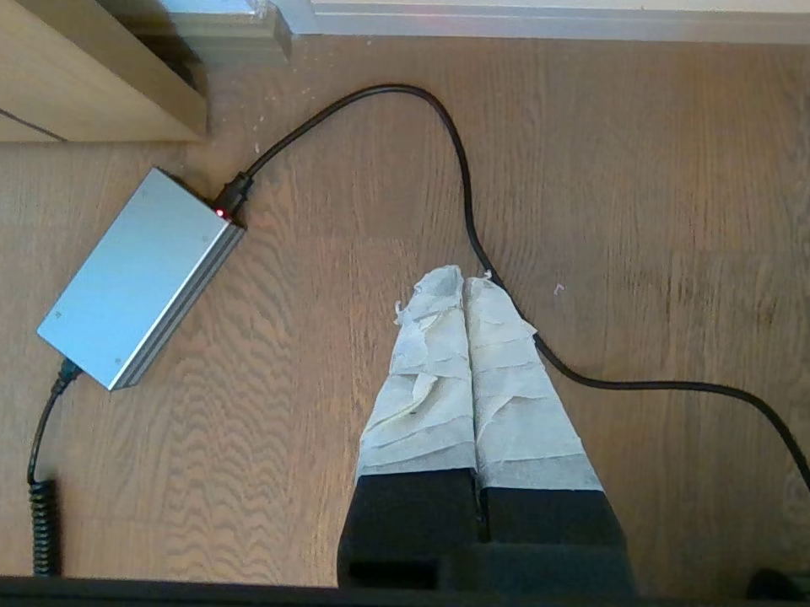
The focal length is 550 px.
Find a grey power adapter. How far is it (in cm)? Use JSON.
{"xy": [170, 239], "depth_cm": 53.2}
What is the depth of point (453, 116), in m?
0.577
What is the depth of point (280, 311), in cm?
58.2
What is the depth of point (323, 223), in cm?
58.3
